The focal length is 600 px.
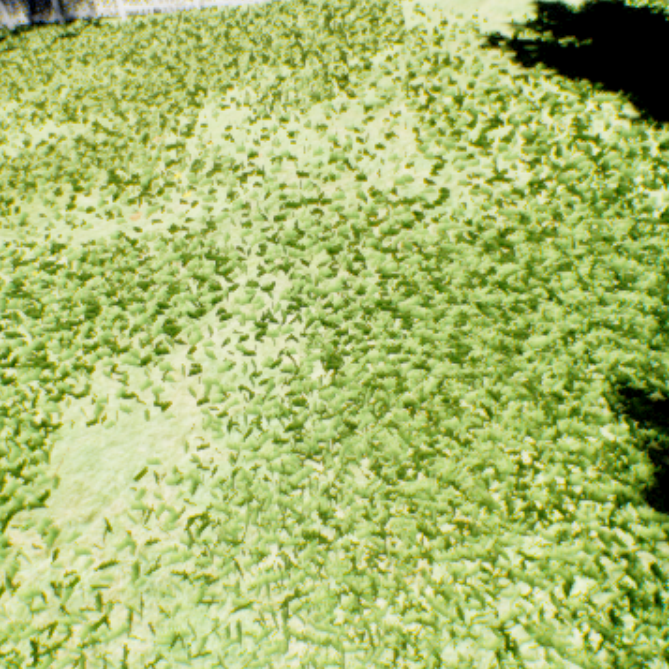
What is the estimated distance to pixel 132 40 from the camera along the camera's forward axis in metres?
12.2

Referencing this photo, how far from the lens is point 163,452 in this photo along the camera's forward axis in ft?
12.3

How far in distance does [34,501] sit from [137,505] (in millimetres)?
698

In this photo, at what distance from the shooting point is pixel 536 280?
465 cm

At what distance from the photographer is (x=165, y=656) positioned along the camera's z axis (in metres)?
2.88

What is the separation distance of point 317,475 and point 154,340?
1.78 metres

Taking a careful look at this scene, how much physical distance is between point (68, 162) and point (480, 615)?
683 cm

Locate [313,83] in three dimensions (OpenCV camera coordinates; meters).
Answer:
(-0.31, -3.38, 7.92)

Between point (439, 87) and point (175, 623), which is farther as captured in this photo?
point (439, 87)

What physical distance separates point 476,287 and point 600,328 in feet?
2.82

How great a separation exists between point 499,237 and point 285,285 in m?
1.80

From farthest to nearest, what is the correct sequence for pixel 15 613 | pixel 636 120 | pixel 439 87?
pixel 439 87, pixel 636 120, pixel 15 613

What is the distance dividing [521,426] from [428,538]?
0.91 m

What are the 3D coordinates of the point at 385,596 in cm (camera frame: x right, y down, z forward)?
(23, 128, 306)

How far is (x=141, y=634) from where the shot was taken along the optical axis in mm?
2953

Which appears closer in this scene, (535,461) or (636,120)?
(535,461)

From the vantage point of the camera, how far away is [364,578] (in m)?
3.08

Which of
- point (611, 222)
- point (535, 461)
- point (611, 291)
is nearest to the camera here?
point (535, 461)

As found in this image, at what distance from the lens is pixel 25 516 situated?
3471mm

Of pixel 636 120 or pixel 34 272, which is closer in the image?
pixel 34 272

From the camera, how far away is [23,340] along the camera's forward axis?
184 inches

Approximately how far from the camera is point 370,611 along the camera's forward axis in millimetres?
2975

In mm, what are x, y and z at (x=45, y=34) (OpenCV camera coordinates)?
(-7965, -8268, 15324)
